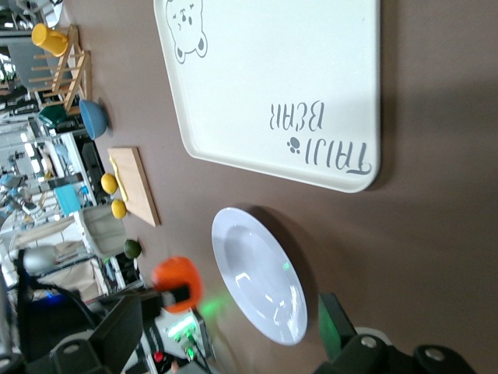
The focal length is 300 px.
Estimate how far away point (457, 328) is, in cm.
25.5
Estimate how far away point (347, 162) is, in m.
0.290
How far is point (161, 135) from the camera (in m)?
0.664
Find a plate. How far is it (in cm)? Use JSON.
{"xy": [258, 273], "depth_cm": 48.7}
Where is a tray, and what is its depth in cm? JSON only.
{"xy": [275, 86], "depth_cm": 33.3}
